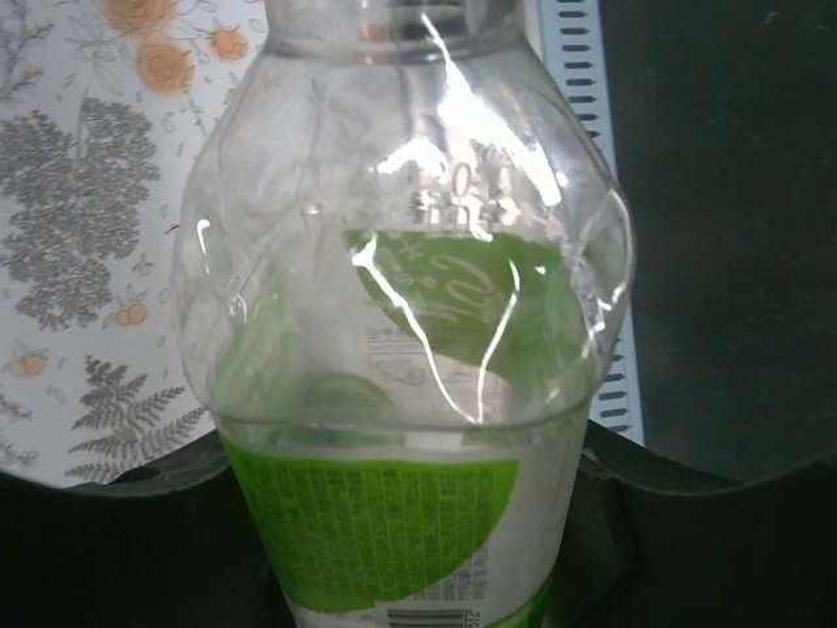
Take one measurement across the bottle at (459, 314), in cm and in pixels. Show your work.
True size ~ 27.0 cm
Endpoints: (175, 314), (623, 314)
Size in the image = 623 - 175 = 448 px
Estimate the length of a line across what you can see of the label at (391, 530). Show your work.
True size ~ 4.8 cm
Endpoints: (263, 540), (562, 519)
Size in the image = sqrt((562 - 263)**2 + (540 - 519)**2) = 300 px
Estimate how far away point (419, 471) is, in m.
0.066
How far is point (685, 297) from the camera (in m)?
0.332
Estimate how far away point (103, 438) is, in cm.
28.1
